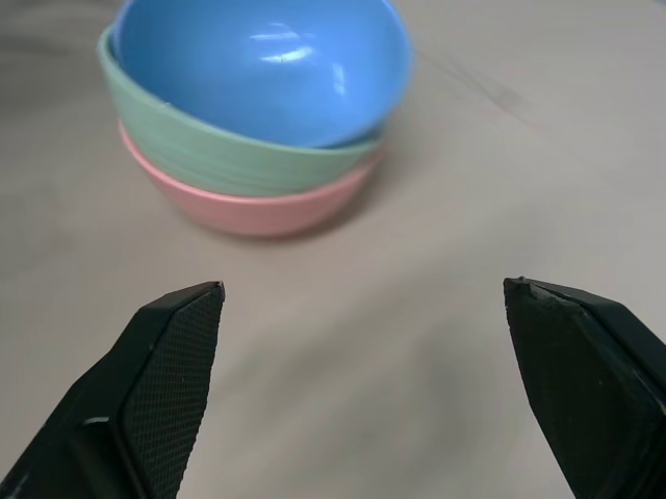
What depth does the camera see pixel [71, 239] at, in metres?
about 0.212 metres

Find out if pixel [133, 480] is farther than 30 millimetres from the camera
yes

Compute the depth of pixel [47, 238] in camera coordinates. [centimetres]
about 21.2 centimetres

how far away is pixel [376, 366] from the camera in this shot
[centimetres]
about 18.9 centimetres

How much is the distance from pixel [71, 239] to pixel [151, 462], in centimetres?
about 18.7 centimetres

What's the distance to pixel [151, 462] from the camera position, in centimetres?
about 6.3 centimetres

